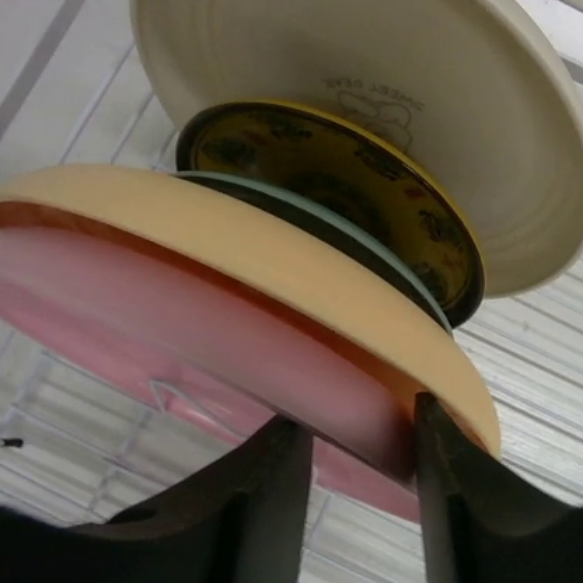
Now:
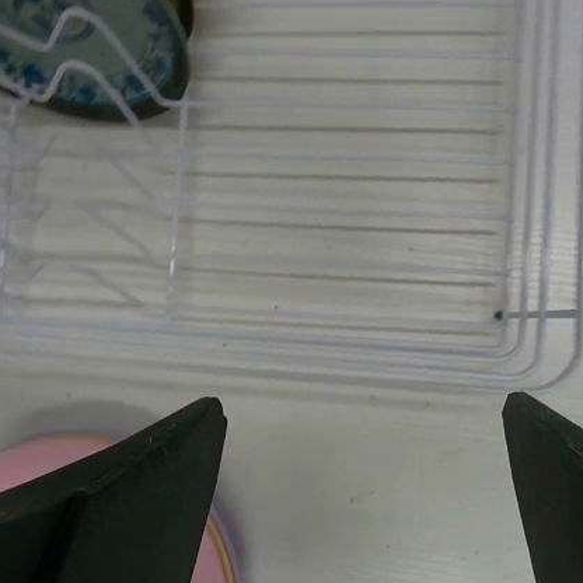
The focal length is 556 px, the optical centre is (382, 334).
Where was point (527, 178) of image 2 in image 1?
out of view
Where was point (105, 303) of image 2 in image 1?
hidden
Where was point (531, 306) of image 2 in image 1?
out of view
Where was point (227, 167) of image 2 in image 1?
hidden
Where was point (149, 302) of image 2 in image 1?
hidden
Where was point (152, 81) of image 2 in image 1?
hidden
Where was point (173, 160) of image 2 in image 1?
hidden
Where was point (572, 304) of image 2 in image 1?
out of view
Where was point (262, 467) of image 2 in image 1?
out of view
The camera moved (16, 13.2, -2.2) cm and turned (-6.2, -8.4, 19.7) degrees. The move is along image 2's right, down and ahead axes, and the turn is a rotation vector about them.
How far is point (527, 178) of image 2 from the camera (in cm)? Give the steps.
In image 1: out of view, so can't triangulate
Estimated depth ~ 32.1 cm
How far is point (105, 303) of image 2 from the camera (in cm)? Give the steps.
In image 1: hidden, so can't triangulate
Estimated depth ~ 34.5 cm
